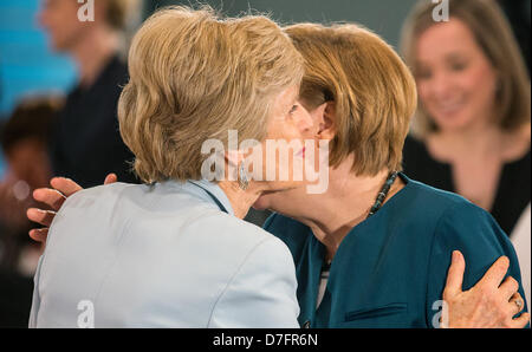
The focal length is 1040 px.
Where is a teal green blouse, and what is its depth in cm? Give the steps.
Pixel: (395, 259)
Edges: (298, 285), (501, 230)
Size in the image = √((501 - 298)² + (285 - 230)²) = 210 px
Actual size ≈ 31.0 cm
Distance from the camera = focal length · actual size / size in the image = 1040 · 31.0 / 210 = 153.5 cm
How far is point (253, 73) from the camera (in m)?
1.373
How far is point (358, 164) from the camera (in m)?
1.659
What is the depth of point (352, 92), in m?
1.637
